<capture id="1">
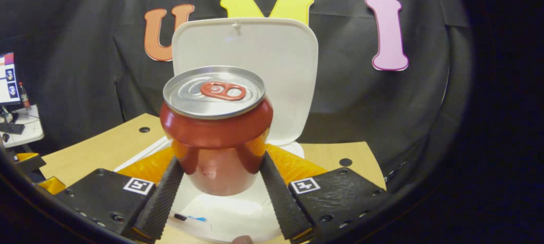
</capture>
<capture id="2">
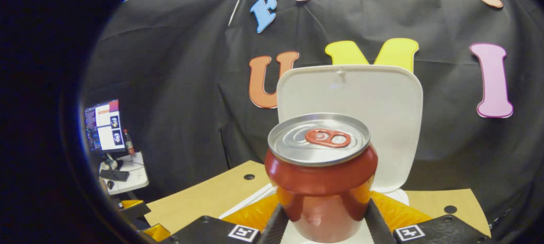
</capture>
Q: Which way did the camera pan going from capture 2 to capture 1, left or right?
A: right
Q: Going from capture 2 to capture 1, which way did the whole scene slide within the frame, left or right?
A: left
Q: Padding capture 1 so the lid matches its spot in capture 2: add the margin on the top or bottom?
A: top
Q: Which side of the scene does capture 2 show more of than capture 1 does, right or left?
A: left
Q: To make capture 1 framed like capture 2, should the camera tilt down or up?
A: up
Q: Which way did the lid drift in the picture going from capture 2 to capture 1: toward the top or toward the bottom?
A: toward the top
